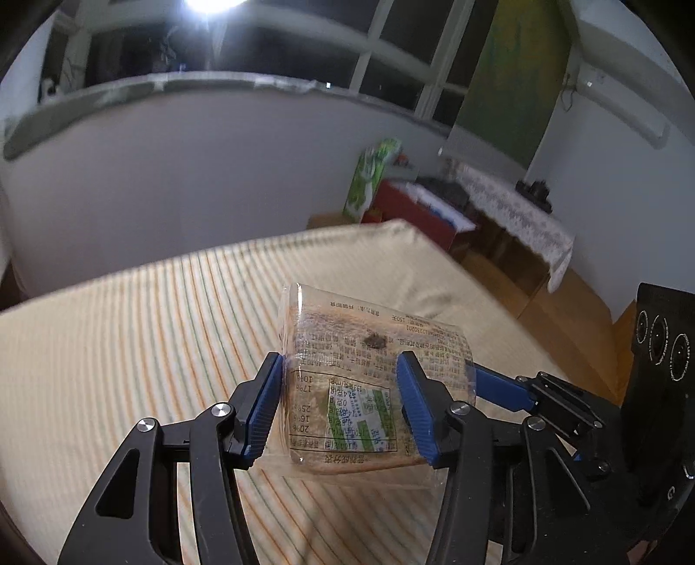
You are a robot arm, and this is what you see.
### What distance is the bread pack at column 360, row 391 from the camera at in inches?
around 3.9 inches

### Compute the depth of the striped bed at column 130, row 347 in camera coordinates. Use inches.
around 6.0 inches

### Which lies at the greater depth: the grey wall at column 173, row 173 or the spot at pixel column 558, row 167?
the spot at pixel column 558, row 167

